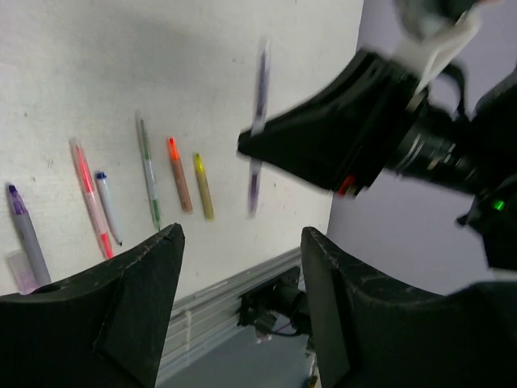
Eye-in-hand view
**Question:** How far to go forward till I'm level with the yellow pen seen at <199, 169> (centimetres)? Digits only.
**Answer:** 21.6

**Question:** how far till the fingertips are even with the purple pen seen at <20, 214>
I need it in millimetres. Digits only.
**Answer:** 76

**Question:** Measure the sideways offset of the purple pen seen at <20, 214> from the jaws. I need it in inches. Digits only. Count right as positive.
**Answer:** -7.7

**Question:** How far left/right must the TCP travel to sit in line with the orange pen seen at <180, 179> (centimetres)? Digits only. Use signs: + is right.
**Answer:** -8.7

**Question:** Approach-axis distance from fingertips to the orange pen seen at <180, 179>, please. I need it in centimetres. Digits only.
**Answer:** 18.9

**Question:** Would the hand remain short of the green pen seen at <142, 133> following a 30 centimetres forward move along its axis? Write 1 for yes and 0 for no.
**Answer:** 0

